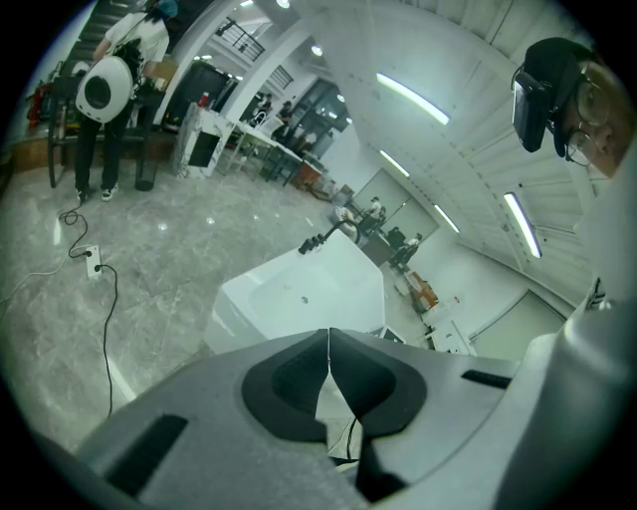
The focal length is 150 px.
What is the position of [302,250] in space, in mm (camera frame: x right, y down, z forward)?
(-114, -32, 812)

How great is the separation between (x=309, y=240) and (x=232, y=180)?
206.1 cm

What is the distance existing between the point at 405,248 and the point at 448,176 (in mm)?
2522

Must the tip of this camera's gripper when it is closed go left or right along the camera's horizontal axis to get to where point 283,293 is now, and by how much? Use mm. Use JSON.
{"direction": "left", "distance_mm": 313}

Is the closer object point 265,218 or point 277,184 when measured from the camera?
point 265,218

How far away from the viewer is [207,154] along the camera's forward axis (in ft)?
4.298

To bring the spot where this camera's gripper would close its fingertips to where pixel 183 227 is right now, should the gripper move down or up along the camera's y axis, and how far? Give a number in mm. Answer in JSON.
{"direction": "up", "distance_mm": 289}

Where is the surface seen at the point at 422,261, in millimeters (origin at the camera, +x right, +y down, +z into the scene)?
(3667, 186, 4968)

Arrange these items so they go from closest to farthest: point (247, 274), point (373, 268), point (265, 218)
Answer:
1. point (247, 274)
2. point (373, 268)
3. point (265, 218)

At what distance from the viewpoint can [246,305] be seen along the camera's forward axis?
0.409 m

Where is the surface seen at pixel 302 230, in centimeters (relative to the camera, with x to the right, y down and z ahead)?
(-33.5, -41.5, 237.8)

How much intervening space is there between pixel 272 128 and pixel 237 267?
2949mm

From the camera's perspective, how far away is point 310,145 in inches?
212.77

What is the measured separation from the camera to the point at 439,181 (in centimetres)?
323.2

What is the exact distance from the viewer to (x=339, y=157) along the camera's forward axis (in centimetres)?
517.3

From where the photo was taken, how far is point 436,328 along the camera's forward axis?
2.856m

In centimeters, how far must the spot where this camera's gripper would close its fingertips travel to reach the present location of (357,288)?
162.6

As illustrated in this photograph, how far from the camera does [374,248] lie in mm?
2468

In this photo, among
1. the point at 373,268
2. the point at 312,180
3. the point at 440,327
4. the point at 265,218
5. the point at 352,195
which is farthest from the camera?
the point at 352,195

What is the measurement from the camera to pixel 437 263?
186.46 inches

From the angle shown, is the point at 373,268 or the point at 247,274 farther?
the point at 373,268

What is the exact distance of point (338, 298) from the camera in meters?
1.541

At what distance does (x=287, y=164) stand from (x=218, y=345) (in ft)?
12.902

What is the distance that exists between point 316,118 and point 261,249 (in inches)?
265.28

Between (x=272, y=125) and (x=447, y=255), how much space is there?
6.475 metres

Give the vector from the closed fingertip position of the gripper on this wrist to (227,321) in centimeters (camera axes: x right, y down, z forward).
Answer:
(-33.0, 16.5, 32.5)

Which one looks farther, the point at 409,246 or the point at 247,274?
the point at 409,246
